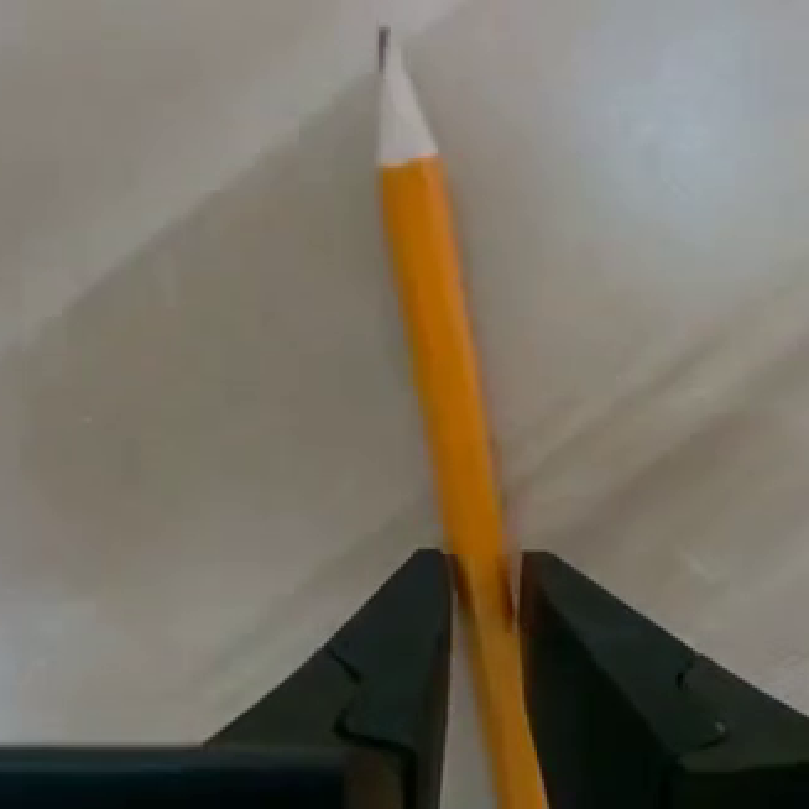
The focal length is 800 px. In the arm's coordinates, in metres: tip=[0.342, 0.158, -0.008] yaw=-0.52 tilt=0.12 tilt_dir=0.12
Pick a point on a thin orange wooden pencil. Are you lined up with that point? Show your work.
Thin orange wooden pencil: at (409, 159)
Going straight down, the gripper lands at: (497, 590)
Offset right in the image ≈ -0.012 m
Offset up in the image ≈ 0.055 m
Image right, in the arm's axes = (cos(yaw), sin(yaw)) = (cos(-0.52), sin(-0.52)) = (0.868, -0.497)
Image up, in the arm's axes = (-sin(yaw), cos(yaw)) = (0.497, 0.868)
Move = offset right × image right + offset up × image up = -0.012 × (0.868, -0.497) + 0.055 × (0.497, 0.868) = (0.017, 0.054) m
Goal = tip + move = (0.342, 0.158) + (0.017, 0.054) = (0.359, 0.212) m
Distance to move = √(0.017² + 0.054²) = 0.057 m
Lined up (within 0.02 m)? 0.057 ≥ 0.02, so no
